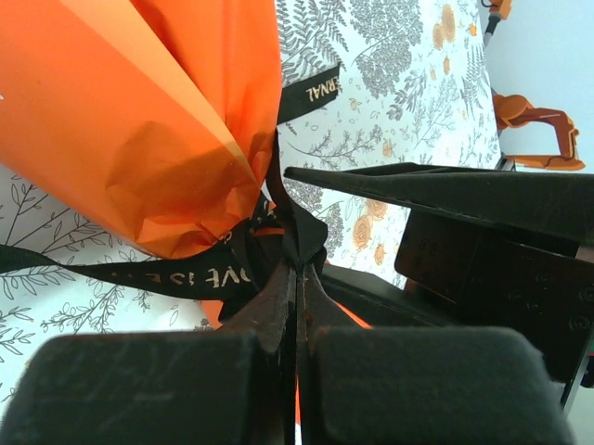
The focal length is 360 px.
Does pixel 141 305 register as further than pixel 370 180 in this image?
Yes

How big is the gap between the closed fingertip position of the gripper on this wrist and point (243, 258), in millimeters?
30

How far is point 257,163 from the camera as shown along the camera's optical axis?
0.190 m

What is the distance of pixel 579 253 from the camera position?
126 mm

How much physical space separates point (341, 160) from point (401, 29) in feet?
0.589

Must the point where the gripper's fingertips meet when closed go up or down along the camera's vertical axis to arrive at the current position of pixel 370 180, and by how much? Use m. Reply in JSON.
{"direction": "up", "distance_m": 0.036}

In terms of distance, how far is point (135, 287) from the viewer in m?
0.177

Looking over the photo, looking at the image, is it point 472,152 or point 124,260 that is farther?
point 472,152

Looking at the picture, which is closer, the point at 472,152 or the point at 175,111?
the point at 175,111

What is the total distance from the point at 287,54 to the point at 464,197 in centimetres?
18.7

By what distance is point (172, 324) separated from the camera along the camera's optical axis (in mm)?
209

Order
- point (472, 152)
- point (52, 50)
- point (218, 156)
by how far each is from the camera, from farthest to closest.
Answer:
point (472, 152) → point (218, 156) → point (52, 50)

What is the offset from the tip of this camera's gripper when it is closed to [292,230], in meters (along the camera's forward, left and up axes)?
(0.008, 0.002, 0.016)

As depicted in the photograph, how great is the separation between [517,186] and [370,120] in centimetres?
23.6

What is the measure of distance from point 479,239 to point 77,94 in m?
0.169

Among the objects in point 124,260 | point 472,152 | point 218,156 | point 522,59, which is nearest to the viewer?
point 218,156

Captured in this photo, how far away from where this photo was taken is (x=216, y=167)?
0.552 feet

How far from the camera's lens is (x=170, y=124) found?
0.484ft

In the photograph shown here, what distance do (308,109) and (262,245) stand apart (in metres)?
0.148

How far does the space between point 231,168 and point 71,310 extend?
10.2cm

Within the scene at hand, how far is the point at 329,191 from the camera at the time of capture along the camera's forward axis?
1.004 ft

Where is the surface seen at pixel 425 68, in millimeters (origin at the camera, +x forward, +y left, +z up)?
(421, -154, 181)

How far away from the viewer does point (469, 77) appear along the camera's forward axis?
1.706 feet

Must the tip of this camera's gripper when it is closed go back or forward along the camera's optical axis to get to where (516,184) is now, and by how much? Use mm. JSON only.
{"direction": "back", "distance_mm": 24}

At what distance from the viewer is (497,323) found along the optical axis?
0.142 meters

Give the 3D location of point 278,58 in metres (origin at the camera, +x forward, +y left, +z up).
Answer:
(0.185, 0.007, 0.084)

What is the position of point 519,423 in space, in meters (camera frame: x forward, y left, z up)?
(0.028, -0.018, -0.016)
